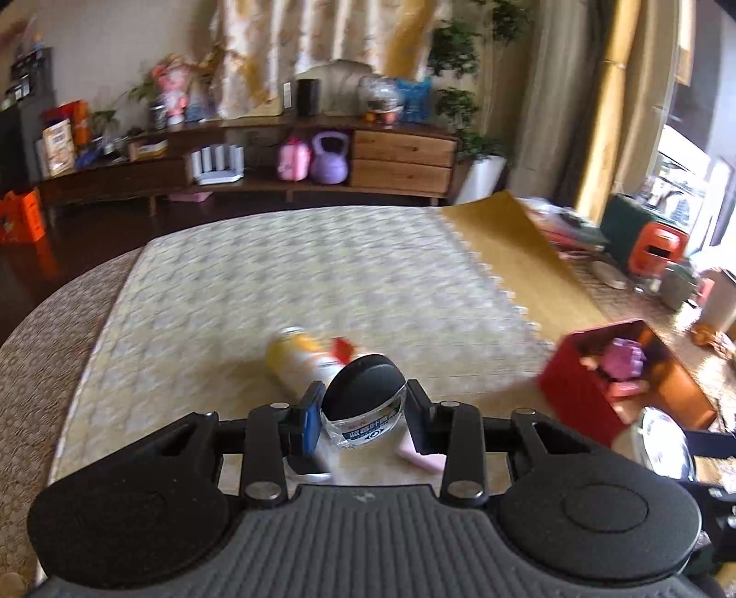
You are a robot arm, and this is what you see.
Can you tell me whether the surface at (264, 375) or the surface at (192, 179) is closer to the camera?
Answer:
surface at (264, 375)
What distance is the surface at (118, 164) from the camera at in inches?
Answer:
53.8
What distance separates the surface at (270, 104) from the camera in inches?
Answer:
60.7
How far back from the lens is the surface at (261, 298) in inches?
Answer:
15.8
The surface at (543, 46) and the surface at (578, 554): which is further from the camera?
Answer:
surface at (543, 46)
